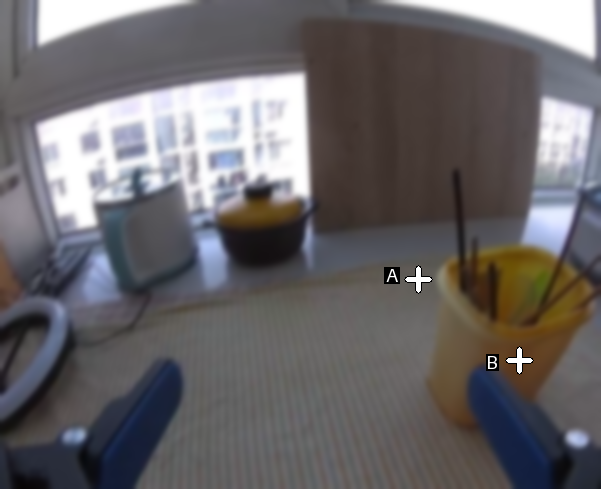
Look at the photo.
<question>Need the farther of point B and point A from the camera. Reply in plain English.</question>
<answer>Point A sits farther back.</answer>
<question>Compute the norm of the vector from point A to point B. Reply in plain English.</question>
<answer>My estimate is 29.6 cm.</answer>
